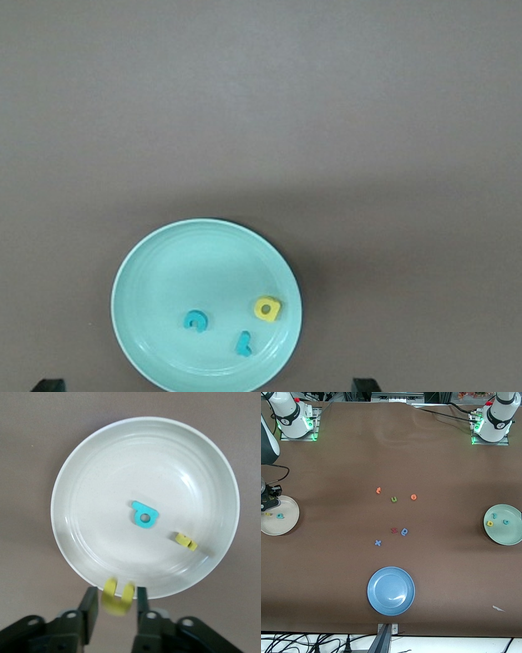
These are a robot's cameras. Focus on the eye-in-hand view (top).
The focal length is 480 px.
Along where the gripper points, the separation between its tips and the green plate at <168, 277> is thirty-five centimetres.
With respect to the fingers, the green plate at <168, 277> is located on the left.
